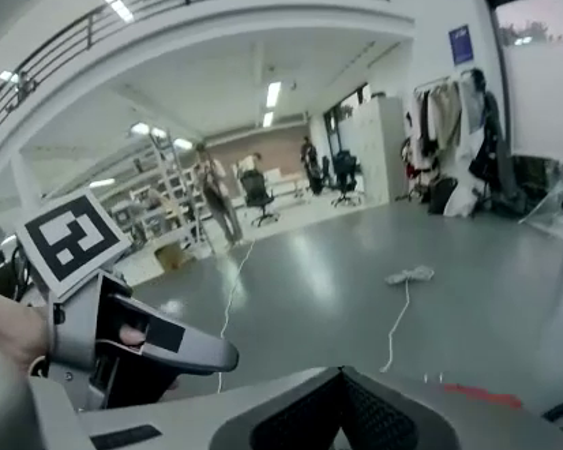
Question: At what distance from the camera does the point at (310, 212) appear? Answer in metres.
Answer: about 4.338 metres

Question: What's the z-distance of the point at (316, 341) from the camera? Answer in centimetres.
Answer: about 83.7 centimetres

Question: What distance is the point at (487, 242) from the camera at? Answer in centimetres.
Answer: about 106.2 centimetres

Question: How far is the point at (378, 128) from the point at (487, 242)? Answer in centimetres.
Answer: about 238.9 centimetres

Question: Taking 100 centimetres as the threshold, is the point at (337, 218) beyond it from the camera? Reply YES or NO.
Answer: YES

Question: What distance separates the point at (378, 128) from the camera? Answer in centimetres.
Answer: about 285.1 centimetres

